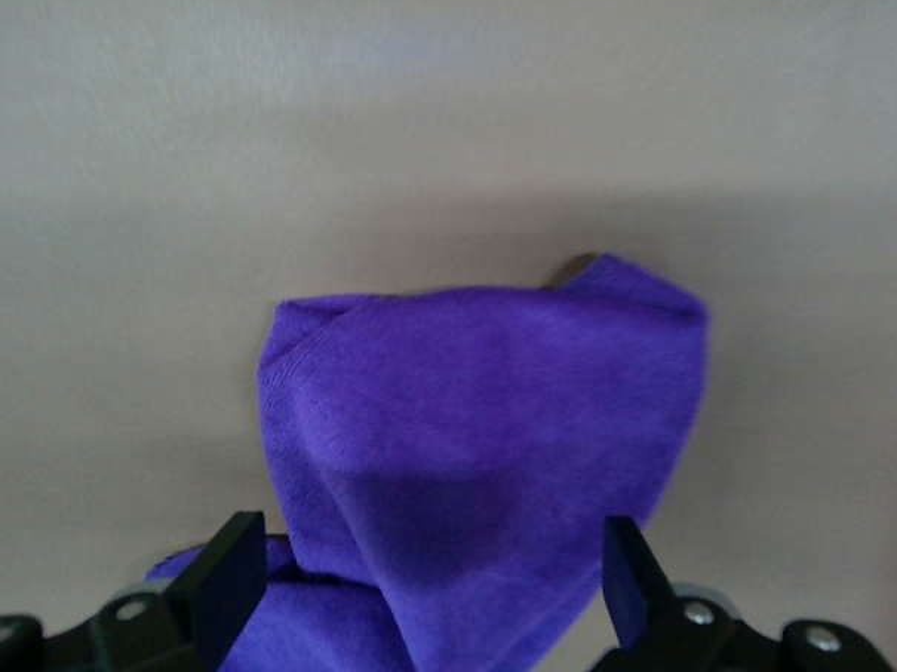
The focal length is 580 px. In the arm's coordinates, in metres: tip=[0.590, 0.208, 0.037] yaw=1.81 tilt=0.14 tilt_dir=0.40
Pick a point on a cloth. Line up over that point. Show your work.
Cloth: at (455, 433)
Where the gripper would land: (441, 513)
Offset right in the picture ~ 0.005 m
Offset up in the picture ~ 0.022 m
Picture right, in the arm's axes = (cos(yaw), sin(yaw)) = (cos(1.81), sin(1.81)) = (-0.237, 0.972)
Picture up, in the arm's axes = (-sin(yaw), cos(yaw)) = (-0.972, -0.237)
Move = offset right * picture right + offset up * picture up = 0.005 * (-0.237, 0.972) + 0.022 * (-0.972, -0.237) = (-0.023, 0.000) m
Goal = tip + move = (0.590, 0.208) + (-0.023, 0.000) = (0.567, 0.208) m
Distance to move = sqrt((-0.023)**2 + 0.000**2) = 0.023 m
Lined up before the move (within 0.02 m)? 0.023 >= 0.02, so no
